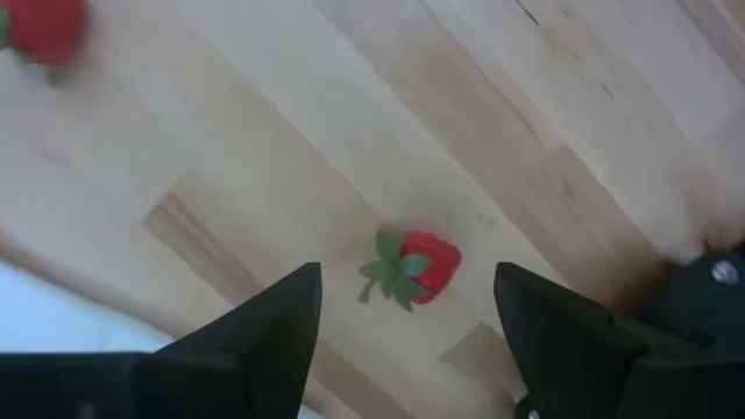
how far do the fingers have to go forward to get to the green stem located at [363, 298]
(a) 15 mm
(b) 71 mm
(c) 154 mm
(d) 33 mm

b

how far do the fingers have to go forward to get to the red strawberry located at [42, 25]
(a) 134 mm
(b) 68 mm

b

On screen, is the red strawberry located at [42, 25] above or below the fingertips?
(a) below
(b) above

b

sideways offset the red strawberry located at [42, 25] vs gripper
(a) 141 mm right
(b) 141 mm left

b

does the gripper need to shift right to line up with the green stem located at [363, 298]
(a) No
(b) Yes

a

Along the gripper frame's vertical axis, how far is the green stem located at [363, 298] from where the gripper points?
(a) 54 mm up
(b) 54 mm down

b

